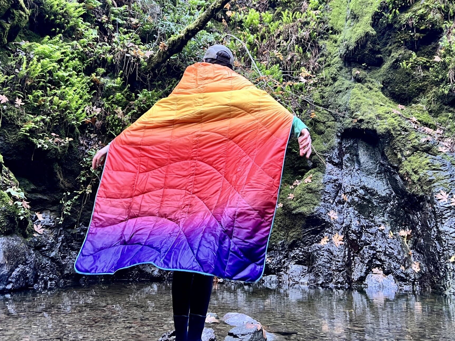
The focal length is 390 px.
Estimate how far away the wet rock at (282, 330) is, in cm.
376.2
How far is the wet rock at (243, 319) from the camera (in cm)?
362.5
